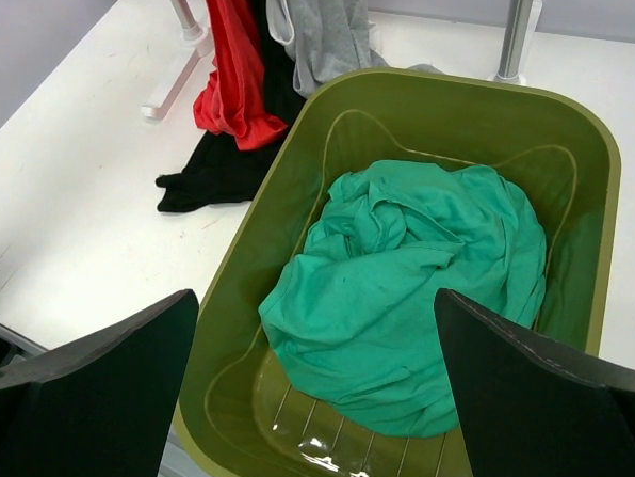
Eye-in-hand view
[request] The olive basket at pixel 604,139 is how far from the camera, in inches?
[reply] approx. 13 inches
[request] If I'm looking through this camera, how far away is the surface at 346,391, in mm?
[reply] approx. 387 millimetres
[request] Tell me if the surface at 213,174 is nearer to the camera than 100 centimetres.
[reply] yes
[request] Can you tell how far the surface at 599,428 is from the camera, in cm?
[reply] approx. 6 centimetres
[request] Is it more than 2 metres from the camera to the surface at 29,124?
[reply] no
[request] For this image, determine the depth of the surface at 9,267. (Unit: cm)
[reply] approx. 59 centimetres
